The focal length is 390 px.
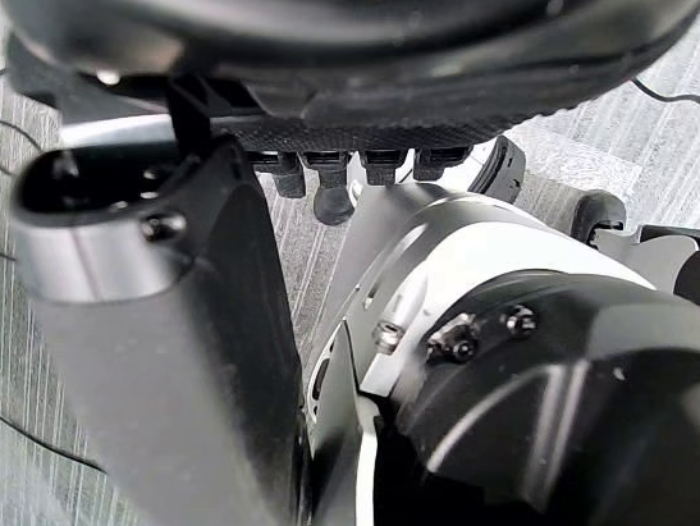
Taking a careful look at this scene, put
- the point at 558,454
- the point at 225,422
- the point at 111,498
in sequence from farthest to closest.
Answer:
the point at 111,498 → the point at 558,454 → the point at 225,422

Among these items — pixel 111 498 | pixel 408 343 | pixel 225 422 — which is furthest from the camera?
pixel 111 498

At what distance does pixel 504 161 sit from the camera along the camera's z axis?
0.421 metres

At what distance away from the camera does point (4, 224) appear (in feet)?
2.225

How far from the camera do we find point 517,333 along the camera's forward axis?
10.8 centimetres

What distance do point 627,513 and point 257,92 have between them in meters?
0.088

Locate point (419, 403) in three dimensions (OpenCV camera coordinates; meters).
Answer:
(0.020, 0.042, 0.114)

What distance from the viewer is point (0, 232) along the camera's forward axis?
68.3cm

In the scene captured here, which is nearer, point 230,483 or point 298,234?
point 230,483

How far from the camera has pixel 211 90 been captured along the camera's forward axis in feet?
0.196

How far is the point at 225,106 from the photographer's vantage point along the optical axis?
0.218 feet

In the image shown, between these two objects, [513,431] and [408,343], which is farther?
[408,343]

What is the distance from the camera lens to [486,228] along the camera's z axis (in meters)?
0.141

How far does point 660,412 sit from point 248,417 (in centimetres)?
7.1

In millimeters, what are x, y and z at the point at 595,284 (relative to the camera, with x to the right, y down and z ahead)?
(70, 6, 111)

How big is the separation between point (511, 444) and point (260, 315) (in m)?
0.069

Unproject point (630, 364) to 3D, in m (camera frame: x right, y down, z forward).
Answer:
(0.065, 0.023, 0.090)

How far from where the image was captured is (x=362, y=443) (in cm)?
9.2

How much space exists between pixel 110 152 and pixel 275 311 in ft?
0.112

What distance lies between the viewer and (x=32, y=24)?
4.3 centimetres

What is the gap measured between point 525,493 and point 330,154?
0.322 feet

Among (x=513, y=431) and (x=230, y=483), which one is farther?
(x=513, y=431)
